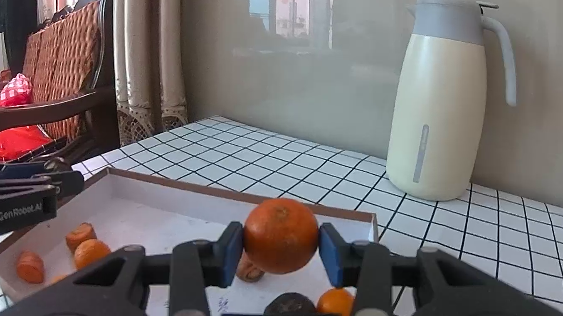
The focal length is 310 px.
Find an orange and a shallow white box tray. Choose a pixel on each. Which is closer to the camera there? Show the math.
Orange: at (281, 232), depth ≈ 13.0 cm
Shallow white box tray: at (159, 214), depth ≈ 34.7 cm
Compare the depths: 13.0 < 34.7
Closer: orange
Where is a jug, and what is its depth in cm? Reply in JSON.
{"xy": [440, 99], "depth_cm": 34.4}
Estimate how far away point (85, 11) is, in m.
0.800
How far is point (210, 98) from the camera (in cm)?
75.2
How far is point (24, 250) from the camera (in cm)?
22.5
